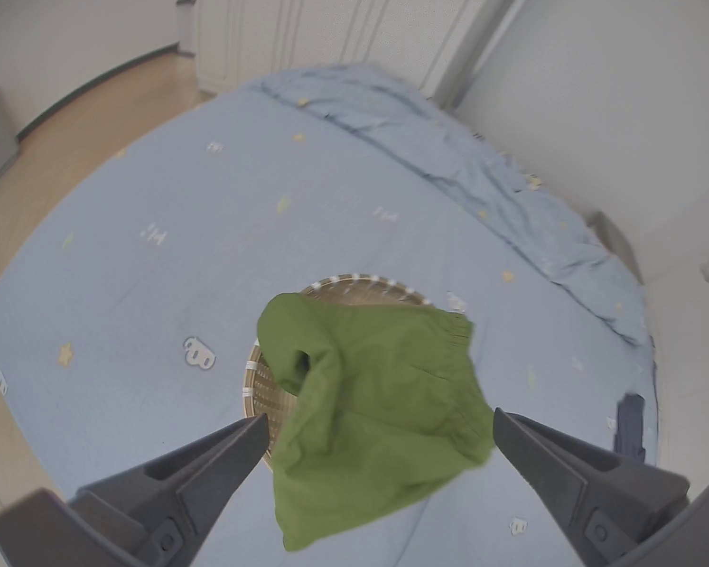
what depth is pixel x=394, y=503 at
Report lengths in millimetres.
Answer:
~183 millimetres
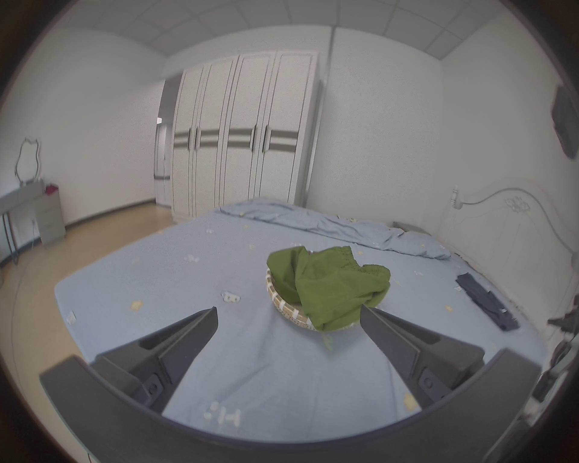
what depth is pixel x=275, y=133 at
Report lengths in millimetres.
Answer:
~1252 millimetres
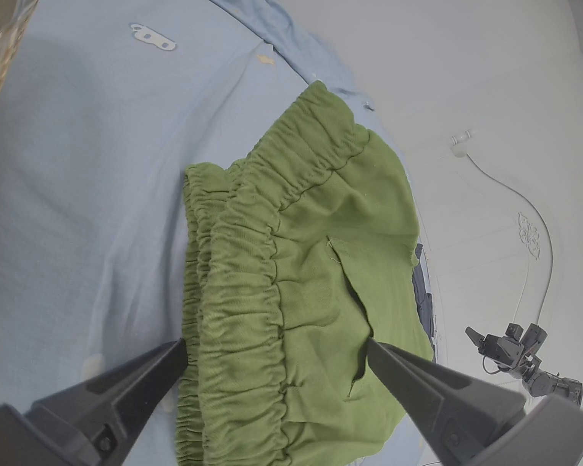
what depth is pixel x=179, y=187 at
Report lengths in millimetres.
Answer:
~94 millimetres
